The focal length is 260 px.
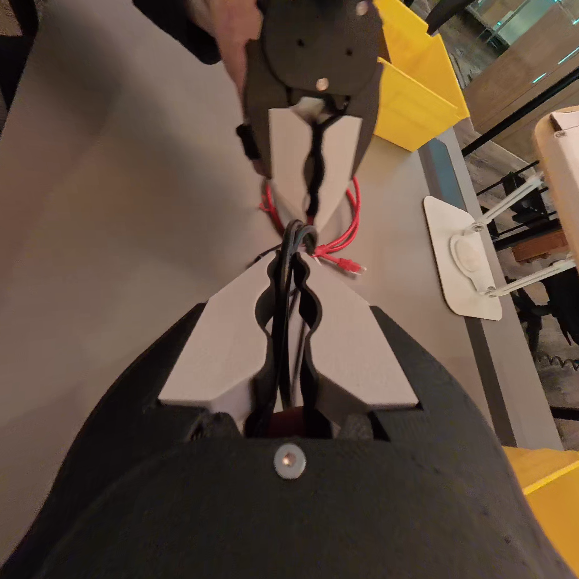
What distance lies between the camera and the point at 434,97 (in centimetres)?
39.2

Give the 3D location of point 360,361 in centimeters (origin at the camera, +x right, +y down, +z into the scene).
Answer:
(2.0, 2.0, 7.5)

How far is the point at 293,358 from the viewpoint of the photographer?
0.886 feet

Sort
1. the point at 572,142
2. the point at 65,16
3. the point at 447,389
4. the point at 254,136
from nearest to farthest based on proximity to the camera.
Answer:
the point at 447,389 < the point at 254,136 < the point at 65,16 < the point at 572,142

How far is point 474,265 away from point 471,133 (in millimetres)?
3163

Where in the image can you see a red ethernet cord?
[357, 214]

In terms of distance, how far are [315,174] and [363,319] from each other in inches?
5.55

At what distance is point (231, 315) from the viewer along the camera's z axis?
0.294 feet

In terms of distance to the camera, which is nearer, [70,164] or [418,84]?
[70,164]

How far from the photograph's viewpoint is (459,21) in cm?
373.1

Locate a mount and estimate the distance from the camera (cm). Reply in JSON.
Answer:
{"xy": [463, 259], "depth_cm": 46.6}

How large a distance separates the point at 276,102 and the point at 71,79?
0.234m

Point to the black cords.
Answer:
[285, 306]

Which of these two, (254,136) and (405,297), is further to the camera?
(405,297)

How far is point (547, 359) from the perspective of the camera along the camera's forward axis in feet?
6.751

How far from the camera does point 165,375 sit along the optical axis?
70 millimetres

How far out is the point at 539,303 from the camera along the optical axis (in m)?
2.240

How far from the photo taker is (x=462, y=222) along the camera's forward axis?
520 mm

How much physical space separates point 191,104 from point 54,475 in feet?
1.179

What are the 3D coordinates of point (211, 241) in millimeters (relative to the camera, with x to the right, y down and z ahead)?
(-80, -49, 264)
